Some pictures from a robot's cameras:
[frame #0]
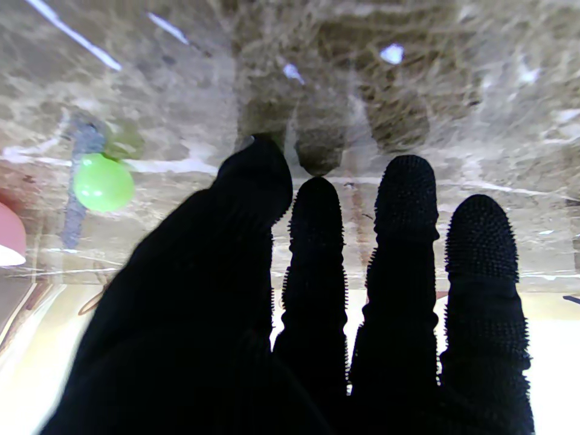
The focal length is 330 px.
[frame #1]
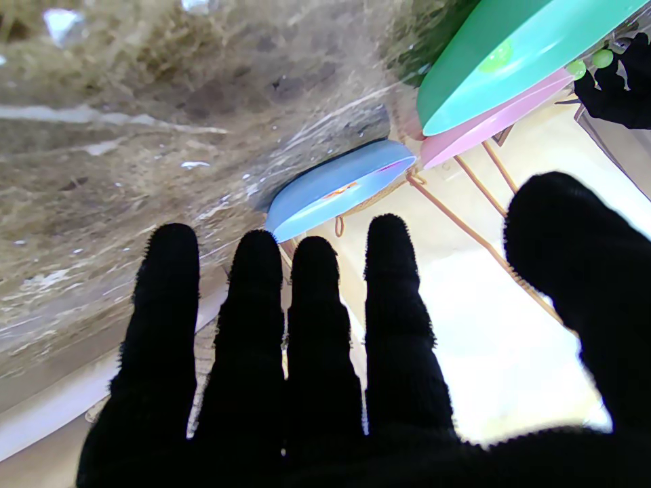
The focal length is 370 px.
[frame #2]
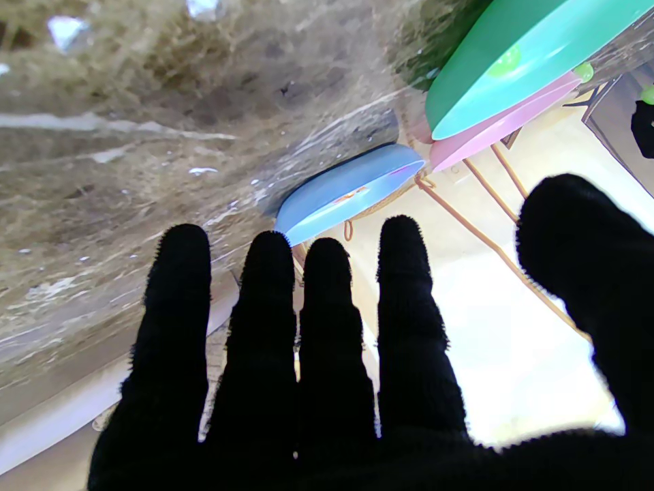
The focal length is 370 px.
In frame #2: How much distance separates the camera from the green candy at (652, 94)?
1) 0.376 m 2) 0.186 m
1
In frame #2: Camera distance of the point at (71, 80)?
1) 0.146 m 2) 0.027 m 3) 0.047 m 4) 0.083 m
4
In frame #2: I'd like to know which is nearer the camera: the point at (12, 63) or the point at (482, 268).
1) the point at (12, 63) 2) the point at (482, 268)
1
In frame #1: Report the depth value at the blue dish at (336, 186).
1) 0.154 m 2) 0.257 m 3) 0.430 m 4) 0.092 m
2
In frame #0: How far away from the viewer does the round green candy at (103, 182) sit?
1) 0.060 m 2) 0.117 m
2
